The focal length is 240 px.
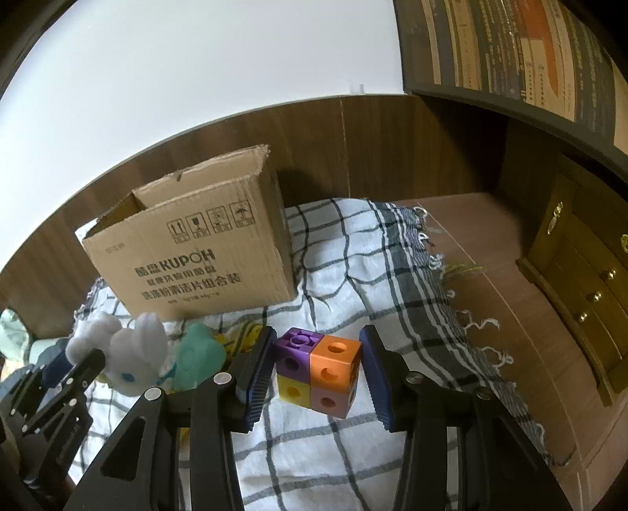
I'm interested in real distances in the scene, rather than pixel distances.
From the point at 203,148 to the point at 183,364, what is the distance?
0.311 metres

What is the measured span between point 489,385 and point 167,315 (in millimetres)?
364

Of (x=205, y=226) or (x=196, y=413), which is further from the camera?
(x=205, y=226)

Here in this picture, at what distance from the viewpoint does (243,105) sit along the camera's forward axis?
0.319 m

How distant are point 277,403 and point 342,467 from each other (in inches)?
3.10

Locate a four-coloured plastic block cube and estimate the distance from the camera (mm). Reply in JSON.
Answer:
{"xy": [318, 374], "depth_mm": 101}

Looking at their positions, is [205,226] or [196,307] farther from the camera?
[196,307]

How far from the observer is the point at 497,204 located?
0.409 metres

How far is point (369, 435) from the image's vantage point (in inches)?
6.10

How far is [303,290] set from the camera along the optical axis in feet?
0.883

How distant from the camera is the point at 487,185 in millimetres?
443

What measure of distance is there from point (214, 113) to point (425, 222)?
40.4cm

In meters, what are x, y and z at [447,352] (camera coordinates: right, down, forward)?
(0.124, 0.078, 0.198)

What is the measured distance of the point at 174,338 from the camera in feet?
0.826

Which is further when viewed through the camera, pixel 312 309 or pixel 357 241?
pixel 357 241

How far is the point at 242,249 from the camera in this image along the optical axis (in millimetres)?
215

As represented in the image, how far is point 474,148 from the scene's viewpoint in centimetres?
38.1

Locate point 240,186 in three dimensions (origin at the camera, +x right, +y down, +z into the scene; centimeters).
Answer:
(-6.0, -6.5, 17.6)
